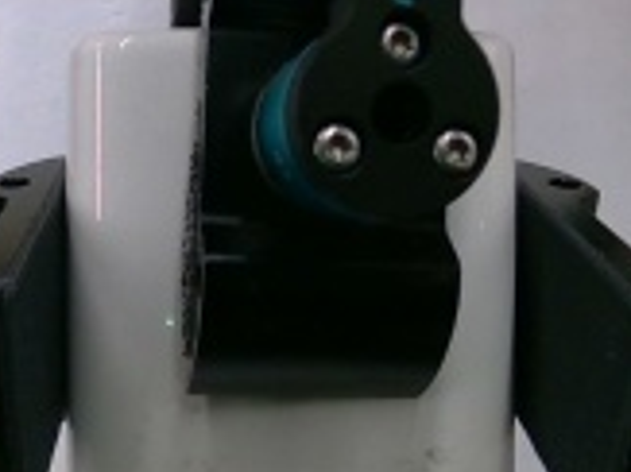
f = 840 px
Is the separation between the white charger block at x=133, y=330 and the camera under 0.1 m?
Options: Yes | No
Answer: Yes
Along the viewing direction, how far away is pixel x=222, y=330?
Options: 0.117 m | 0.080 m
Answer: 0.080 m
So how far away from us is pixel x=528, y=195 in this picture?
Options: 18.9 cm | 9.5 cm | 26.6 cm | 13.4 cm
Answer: 9.5 cm
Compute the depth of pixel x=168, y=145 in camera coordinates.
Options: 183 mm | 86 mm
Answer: 86 mm
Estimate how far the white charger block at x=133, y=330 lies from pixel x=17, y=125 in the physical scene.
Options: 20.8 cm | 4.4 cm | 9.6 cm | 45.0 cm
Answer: 20.8 cm
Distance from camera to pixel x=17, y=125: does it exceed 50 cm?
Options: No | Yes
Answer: No
